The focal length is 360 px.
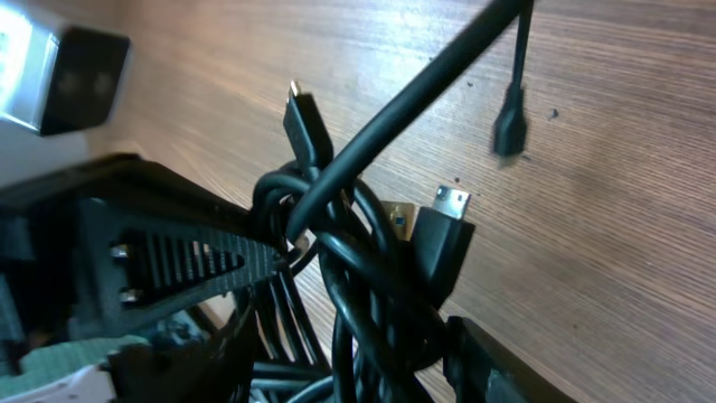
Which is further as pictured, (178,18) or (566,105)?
(178,18)

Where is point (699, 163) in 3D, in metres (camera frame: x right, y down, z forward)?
(0.203, -0.022, 0.212)

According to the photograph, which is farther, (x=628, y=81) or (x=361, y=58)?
(x=361, y=58)

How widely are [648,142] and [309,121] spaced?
23.0 centimetres

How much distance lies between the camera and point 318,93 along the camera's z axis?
400mm

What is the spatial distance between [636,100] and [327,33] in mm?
286

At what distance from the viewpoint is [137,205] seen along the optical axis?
0.140m

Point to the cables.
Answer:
(358, 279)

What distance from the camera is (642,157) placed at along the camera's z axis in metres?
0.228

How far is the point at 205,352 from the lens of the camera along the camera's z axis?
7.0 centimetres

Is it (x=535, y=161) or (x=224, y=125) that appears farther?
(x=224, y=125)

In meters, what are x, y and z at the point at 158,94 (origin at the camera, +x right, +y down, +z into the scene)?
(-0.354, -0.192, 0.651)

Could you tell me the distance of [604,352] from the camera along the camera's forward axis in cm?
24.8

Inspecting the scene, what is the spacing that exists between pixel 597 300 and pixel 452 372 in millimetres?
213

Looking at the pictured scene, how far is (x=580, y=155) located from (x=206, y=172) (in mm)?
498

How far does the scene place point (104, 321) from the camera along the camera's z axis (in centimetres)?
14.8

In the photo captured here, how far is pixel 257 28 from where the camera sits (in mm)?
459

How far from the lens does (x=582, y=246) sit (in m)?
0.252
